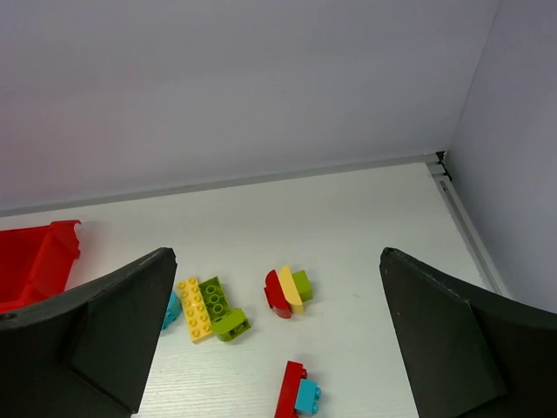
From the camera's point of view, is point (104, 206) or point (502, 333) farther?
point (104, 206)

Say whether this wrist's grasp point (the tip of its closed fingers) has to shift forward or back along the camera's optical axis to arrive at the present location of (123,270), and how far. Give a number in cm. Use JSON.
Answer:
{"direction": "back", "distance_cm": 3.5}

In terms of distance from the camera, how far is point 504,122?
1.512 ft

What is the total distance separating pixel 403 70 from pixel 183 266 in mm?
452

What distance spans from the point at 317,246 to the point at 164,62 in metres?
0.350

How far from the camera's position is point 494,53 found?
0.464 meters

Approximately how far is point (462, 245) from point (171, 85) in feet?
1.621

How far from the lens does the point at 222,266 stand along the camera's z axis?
1.749 ft

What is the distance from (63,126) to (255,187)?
332 mm

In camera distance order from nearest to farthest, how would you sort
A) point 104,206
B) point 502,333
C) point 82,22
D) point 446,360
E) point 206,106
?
point 502,333, point 446,360, point 82,22, point 206,106, point 104,206

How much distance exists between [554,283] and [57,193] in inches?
32.02

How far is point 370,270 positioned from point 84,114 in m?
0.501

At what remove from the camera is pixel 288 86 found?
0.522 m

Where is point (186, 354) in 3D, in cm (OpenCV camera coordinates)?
(-11.8, 19.6, 45.4)

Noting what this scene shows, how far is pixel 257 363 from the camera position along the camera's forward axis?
0.437 metres

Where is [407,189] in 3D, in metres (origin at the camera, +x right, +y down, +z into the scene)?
(0.226, -0.031, 0.585)

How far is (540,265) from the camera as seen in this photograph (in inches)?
16.71

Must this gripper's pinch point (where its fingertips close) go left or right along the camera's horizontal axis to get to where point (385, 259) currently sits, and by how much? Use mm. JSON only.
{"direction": "right", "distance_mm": 46}

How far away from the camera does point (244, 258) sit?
1.767 feet

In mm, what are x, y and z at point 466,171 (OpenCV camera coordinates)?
(318, -61, 569)

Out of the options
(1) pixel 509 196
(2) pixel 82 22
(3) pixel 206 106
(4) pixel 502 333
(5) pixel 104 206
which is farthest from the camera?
(5) pixel 104 206

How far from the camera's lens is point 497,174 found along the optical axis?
0.487m

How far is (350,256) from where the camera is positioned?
0.519m

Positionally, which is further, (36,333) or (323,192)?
(323,192)

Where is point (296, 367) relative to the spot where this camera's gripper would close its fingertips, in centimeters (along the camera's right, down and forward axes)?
(2.4, 16.6, 25.1)

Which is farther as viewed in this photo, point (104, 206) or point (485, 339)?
point (104, 206)

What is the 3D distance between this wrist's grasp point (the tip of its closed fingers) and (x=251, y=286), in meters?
0.372
